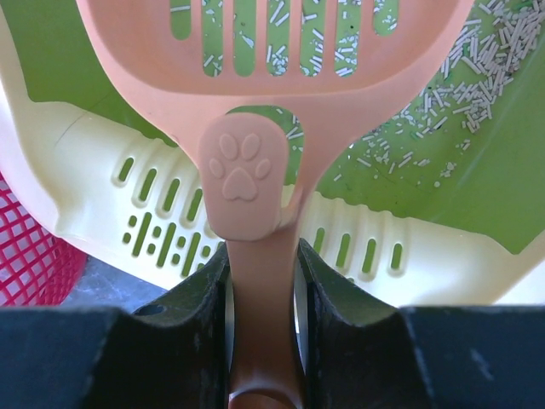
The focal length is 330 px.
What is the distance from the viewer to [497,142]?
7.83 inches

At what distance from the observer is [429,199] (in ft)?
0.725

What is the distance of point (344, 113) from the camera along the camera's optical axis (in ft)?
0.294

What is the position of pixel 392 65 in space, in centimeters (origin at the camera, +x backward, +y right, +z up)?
(-9.1, 3.3, 3.9)

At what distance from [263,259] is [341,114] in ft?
0.152

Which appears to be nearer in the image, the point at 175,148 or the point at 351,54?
the point at 175,148

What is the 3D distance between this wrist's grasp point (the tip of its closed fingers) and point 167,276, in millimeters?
56

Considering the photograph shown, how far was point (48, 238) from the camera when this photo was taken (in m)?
0.231

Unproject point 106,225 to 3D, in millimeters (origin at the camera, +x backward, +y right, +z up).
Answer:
(-161, -80, -10)

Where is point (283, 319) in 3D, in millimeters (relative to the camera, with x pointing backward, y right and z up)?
(-102, 4, -35)

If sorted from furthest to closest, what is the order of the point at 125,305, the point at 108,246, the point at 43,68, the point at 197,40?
the point at 125,305, the point at 108,246, the point at 43,68, the point at 197,40

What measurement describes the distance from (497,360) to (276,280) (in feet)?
0.235

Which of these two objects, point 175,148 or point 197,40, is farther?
point 175,148

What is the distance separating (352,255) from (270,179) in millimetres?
89

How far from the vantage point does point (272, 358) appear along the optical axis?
0.105 metres

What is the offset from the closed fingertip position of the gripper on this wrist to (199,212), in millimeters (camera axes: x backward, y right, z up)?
(-8, -31, 15)

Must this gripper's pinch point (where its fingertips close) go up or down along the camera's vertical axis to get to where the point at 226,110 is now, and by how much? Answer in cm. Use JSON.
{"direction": "up", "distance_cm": 4.4}

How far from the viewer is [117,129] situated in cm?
16.0

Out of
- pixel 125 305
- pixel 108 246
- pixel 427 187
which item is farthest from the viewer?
pixel 125 305

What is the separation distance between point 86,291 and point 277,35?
27.6cm

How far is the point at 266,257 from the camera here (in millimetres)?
98

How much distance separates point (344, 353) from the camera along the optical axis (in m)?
0.055

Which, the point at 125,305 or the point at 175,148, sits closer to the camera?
the point at 175,148

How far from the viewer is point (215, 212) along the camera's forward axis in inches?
3.30

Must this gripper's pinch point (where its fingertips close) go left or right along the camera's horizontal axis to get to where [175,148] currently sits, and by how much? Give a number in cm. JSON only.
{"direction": "left", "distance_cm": 4.4}

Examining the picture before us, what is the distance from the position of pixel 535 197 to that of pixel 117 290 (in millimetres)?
311
